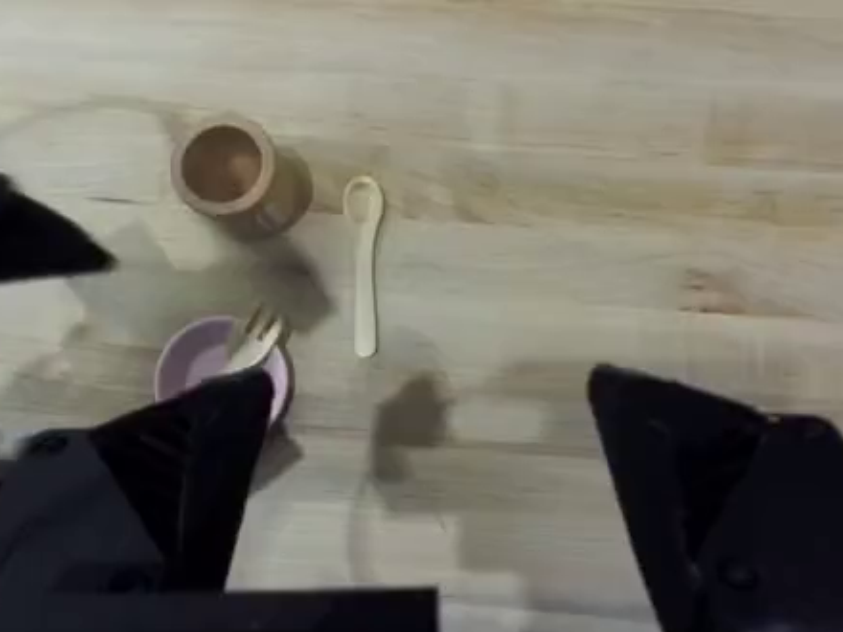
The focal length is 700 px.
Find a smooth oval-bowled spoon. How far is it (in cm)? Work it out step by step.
Pixel: (363, 192)
Opposite edges: (364, 177), (364, 357)
Apparent span = 357 − 177 = 180 px
Real span ≈ 11.2 cm
Distance = focal length × real span ÷ apparent span = 700 × 11.2 ÷ 180 = 43.6 cm
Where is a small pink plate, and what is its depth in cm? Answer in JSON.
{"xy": [196, 353], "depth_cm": 42.2}
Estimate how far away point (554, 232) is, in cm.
42.6
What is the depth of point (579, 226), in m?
0.426
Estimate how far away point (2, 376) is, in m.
0.432
